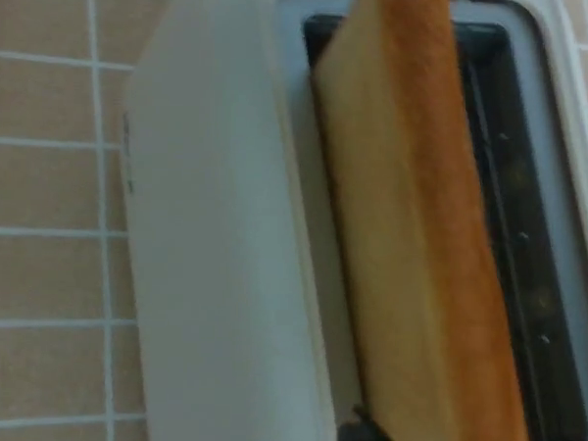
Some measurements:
line length the surface at (184, 408) to the standing slice at (425, 235) (inches): 5.0
the surface at (184, 408) depth beyond the surface at (339, 342) (inches): 2.1
depth of the standing slice at (425, 235) (inches): 8.0
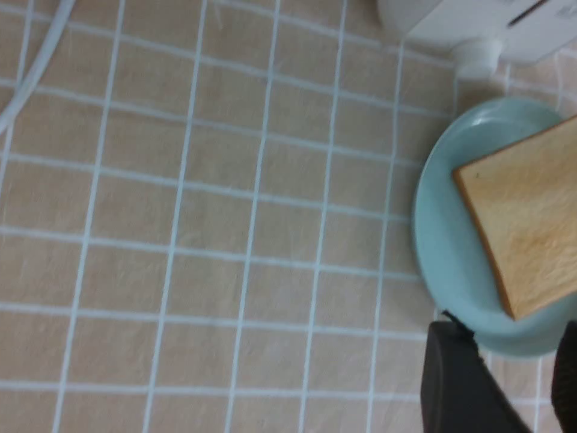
line length the pale mint plate at (444, 253) to the cream bread machine at (491, 18) (inches): 6.4
the pale mint plate at (444, 253) depth beyond the cream bread machine at (491, 18) (inches): 2.7
depth of the surface at (302, 172) (inches): 14.6
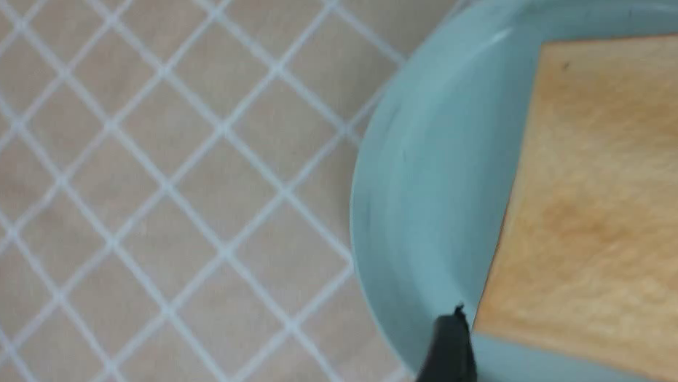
line length the surface at (578, 262) to the pale mint plate at (427, 183) (inches): 3.1
the pale mint plate at (427, 183) depth beyond the surface at (578, 262) (inches): 2.4
depth of the surface at (482, 167) (inches): 10.2
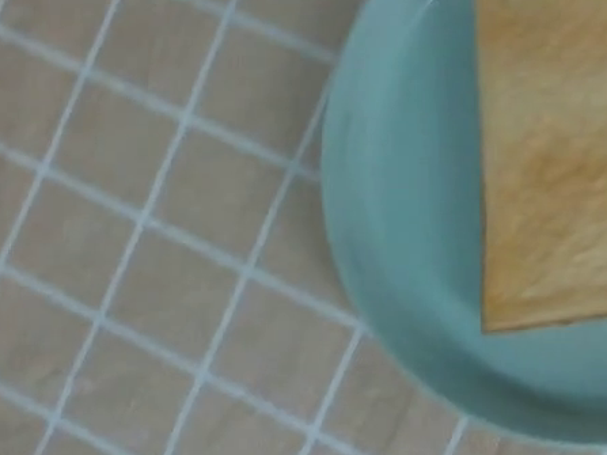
line length the surface at (488, 132) to the plate at (403, 234) (inches): 2.1
the surface at (321, 147) depth beyond the surface at (488, 132) (inches): 2.5
depth of the plate at (403, 234) (inches): 16.3
